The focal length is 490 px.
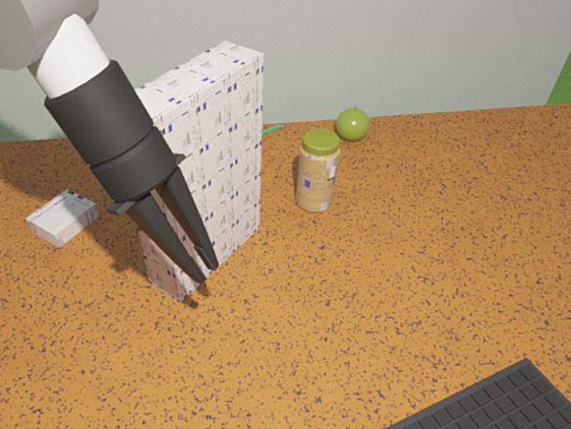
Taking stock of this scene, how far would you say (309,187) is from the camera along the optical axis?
0.799m

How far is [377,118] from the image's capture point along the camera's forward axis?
3.485 feet

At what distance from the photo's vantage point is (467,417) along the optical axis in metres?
0.576

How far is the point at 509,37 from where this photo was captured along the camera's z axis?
1231 mm

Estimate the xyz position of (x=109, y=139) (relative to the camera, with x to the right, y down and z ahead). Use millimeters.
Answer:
(-148, -63, 406)

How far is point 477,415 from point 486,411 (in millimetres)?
13

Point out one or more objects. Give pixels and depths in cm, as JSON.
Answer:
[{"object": "jar", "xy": [317, 169], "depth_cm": 77.1}, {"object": "box", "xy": [215, 149], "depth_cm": 59.9}]

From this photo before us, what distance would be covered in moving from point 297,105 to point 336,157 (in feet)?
1.682

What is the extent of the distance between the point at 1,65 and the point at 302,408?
0.473 meters

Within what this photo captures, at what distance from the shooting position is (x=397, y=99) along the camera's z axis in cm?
129.1

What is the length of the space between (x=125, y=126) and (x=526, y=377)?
1.783ft

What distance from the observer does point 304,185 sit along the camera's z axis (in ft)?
2.633

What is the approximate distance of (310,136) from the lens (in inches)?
30.32

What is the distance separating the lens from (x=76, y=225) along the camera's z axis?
29.94 inches

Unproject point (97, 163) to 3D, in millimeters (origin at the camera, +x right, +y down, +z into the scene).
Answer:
(-164, -44, 420)
